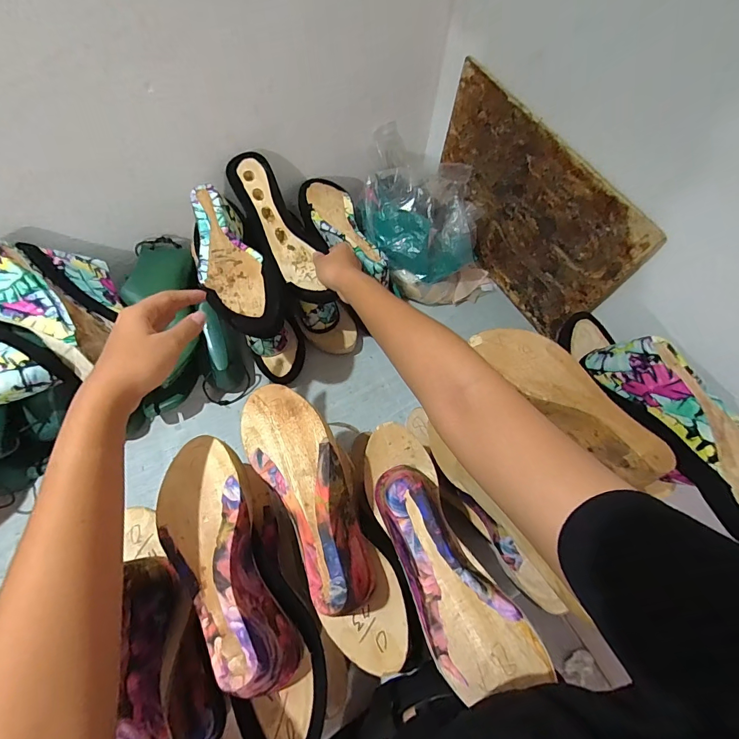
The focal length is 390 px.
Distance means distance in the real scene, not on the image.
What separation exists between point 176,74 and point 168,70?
1.0 cm

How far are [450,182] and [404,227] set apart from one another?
101 mm

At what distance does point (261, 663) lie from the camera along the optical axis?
291mm

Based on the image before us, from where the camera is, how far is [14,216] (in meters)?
0.477

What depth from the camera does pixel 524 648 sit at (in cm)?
30.4

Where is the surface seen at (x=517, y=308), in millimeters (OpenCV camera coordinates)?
(264, -108, 689)

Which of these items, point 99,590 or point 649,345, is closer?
point 99,590

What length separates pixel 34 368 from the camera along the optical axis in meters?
0.420

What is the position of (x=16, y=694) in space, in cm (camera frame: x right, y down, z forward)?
(-17.8, 16.4, 19.4)

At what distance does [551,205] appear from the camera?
0.534 meters

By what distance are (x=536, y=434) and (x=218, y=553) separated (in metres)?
0.271

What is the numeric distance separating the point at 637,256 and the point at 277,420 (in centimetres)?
45.7

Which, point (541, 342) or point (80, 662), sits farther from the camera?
point (541, 342)

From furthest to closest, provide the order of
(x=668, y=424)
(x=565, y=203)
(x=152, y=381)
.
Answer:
(x=565, y=203), (x=668, y=424), (x=152, y=381)

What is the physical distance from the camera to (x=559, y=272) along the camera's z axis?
57.3 cm

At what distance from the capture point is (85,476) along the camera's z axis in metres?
0.253

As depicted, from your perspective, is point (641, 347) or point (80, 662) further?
point (641, 347)

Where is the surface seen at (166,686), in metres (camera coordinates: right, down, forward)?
(-0.166, 0.259, 0.315)

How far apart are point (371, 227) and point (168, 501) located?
1.641ft

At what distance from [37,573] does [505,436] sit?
0.967ft

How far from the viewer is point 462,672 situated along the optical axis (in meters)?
0.301

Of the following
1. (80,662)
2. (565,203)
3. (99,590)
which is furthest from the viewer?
(565,203)

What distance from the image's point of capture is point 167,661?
32.8cm
